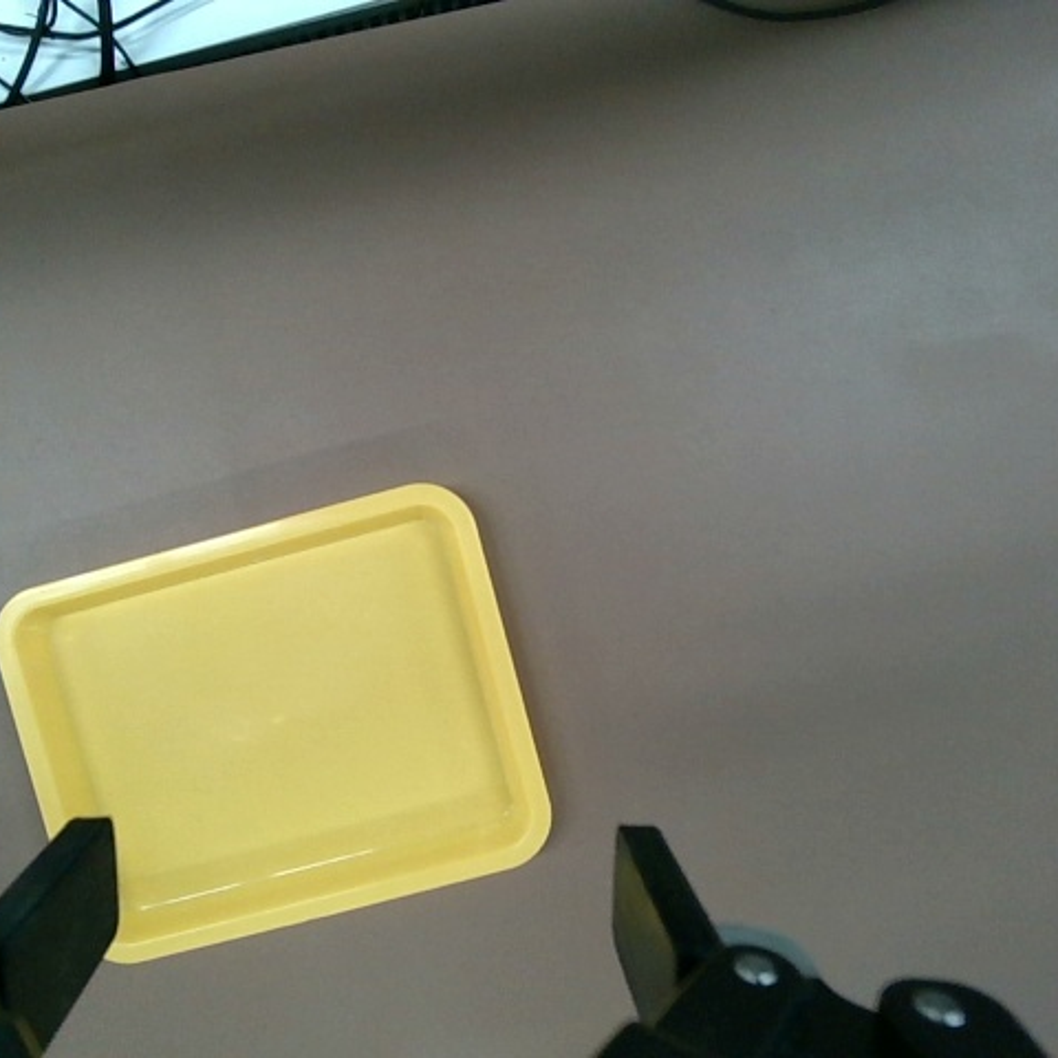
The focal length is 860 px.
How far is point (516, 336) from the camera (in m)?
0.585
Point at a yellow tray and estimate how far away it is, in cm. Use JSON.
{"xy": [285, 704], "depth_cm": 59.6}
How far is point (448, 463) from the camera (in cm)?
58.9
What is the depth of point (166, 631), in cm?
59.6
